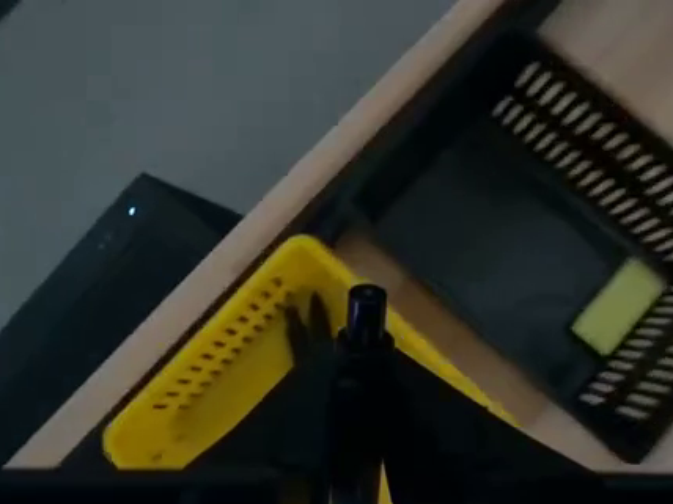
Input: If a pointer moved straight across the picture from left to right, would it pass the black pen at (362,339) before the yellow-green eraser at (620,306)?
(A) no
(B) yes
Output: (B) yes
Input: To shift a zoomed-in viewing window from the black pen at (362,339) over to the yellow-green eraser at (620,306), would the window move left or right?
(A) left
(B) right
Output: (B) right
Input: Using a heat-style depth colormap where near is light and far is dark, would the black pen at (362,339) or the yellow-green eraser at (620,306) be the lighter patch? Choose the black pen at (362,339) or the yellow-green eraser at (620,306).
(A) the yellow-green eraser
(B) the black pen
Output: (B) the black pen
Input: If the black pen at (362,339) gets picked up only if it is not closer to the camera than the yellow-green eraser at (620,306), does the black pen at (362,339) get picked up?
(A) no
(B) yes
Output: (A) no
